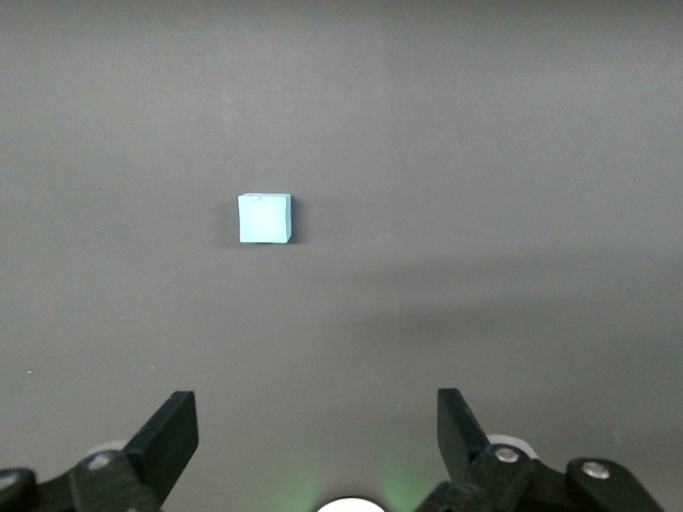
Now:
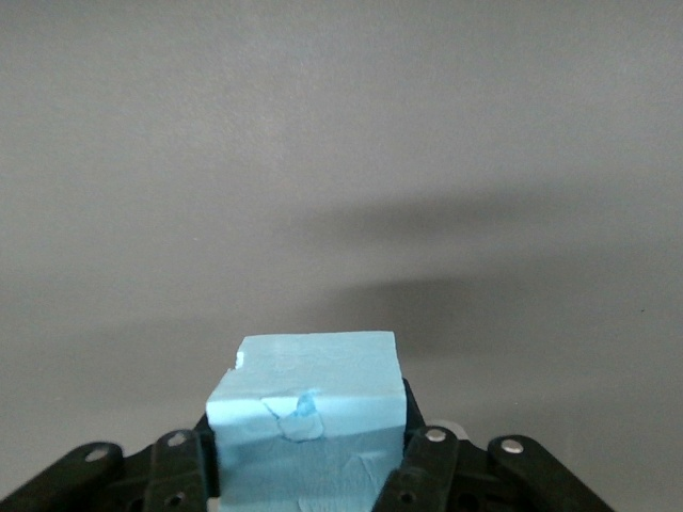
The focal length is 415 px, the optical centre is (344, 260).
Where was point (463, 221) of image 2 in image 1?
[334, 161]
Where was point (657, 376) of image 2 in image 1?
[446, 262]
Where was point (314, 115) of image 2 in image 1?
[254, 97]
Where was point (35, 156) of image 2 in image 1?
[100, 106]
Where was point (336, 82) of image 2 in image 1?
[267, 80]
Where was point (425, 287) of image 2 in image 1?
[312, 198]
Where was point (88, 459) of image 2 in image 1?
on the gripper
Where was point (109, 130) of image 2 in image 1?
[142, 95]
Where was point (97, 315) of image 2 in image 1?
[123, 201]
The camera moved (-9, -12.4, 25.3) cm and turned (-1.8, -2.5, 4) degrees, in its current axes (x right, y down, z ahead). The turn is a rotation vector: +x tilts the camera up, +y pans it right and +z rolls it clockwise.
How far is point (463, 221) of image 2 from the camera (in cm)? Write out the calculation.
In image 1: (334, 161)
Lens distortion: small
Without the rotation = (334, 161) rotated by (1.8, 2.5, -4) degrees = (345, 147)
Disparity in x = 345 - 463 = -118 px
Pixels from centre = 345 - 344 = 1 px
Depth = (focal length × move right - pixels from centre × move ahead) / disparity = (415 × (-9) - 1 × 25.3) / (-118) = (-3735 - 25.3) / (-118) = -3760.3 / (-118) = 31.9 cm
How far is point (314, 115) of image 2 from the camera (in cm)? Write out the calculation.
In image 1: (254, 97)
Lens distortion: small
Without the rotation = (254, 97) rotated by (1.8, 2.5, -4) degrees = (260, 89)
Disparity in x = 260 - 314 = -54 px
Pixels from centre = 260 - 344 = -84 px
Depth = (focal length × move right - pixels from centre × move ahead) / disparity = (415 × (-9) - (-84) × 25.3) / (-54) = (-3735 - (-2125.2)) / (-54) = -1609.8 / (-54) = 29.8 cm
